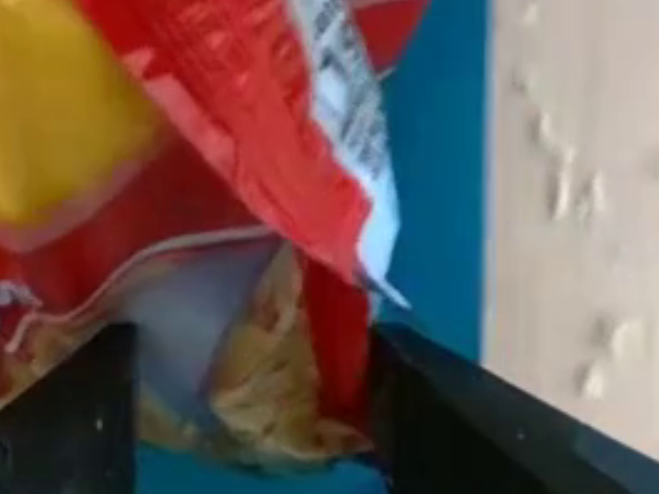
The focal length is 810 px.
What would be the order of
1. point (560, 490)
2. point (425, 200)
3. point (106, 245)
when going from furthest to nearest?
1. point (425, 200)
2. point (106, 245)
3. point (560, 490)

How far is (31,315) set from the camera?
0.10 m

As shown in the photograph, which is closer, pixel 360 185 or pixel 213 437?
pixel 360 185

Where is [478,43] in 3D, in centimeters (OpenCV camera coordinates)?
(3.0, -4.2, 17.4)

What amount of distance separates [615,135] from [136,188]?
0.12 metres

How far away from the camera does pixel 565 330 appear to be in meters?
0.18

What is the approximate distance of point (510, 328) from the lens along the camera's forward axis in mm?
175

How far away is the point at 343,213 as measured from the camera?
0.09 meters

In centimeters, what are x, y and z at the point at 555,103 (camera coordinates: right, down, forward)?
(4.6, -3.0, 17.8)

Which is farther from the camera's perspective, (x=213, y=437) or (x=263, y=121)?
(x=213, y=437)

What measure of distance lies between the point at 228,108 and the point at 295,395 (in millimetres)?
44

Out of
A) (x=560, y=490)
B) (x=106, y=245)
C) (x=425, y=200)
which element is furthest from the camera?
(x=425, y=200)

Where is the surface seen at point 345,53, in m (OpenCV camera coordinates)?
(0.001, -0.019, 0.082)

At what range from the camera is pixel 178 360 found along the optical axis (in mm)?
103

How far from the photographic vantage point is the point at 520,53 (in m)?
0.18

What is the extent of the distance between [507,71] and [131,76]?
11.5cm

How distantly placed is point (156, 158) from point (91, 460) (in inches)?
1.28

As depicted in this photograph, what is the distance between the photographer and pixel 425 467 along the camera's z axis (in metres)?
0.09

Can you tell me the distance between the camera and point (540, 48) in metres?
0.18

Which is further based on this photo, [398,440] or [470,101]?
[470,101]

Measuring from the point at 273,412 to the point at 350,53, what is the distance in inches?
1.91

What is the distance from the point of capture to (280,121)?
0.259 ft

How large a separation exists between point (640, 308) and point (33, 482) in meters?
0.14
